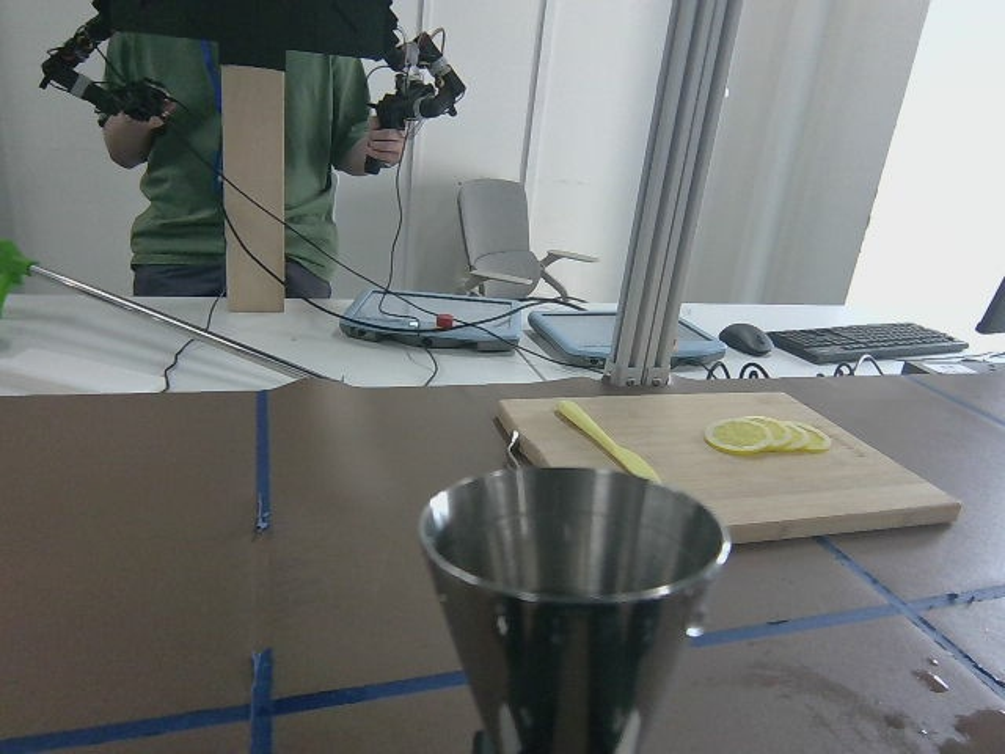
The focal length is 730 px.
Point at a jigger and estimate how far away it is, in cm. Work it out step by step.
Location: (539, 629)
Endpoints: (445, 611), (701, 611)
Apparent size = 701 - 445 = 256 px
Actual size ≈ 6.9 cm
Depth = focal length · actual size / apparent size = 730 · 6.9 / 256 = 19.7 cm
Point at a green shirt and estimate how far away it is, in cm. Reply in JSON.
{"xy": [179, 231], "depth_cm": 148.1}
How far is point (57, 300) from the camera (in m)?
1.21
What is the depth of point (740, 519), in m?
0.53
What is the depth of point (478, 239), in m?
2.42
